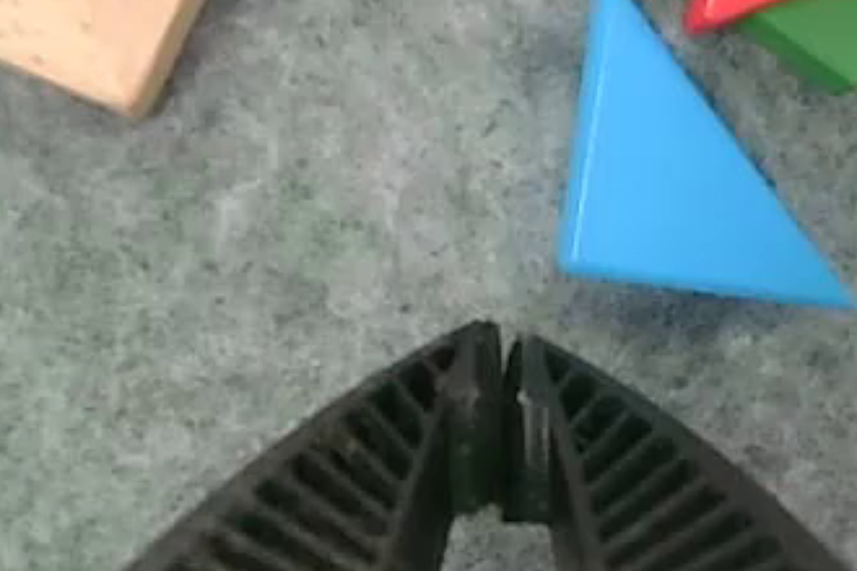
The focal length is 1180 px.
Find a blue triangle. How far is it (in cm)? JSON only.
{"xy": [668, 206], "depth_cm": 13.5}
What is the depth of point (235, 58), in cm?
13.6
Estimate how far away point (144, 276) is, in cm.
13.3
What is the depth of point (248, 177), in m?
0.135
